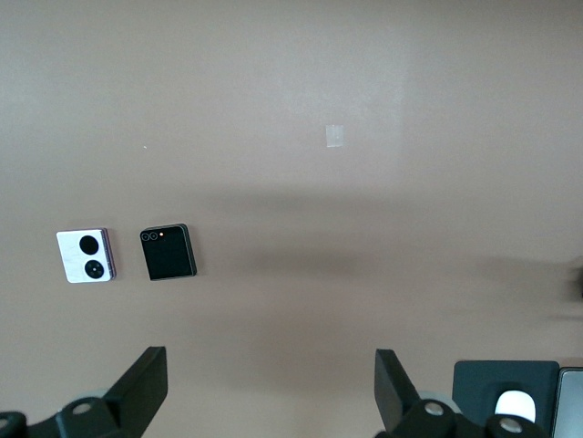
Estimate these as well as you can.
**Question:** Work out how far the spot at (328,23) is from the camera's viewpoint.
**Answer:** 0.463m

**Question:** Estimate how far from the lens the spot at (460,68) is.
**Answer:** 0.465m

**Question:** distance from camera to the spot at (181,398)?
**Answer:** 0.614m

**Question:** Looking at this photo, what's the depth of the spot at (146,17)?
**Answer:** 0.476m

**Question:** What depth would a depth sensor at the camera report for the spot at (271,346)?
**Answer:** 0.579m

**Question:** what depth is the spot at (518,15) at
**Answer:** 0.446m

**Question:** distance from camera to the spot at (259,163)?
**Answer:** 0.512m

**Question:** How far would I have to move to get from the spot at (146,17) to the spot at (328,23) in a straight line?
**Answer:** 0.247m

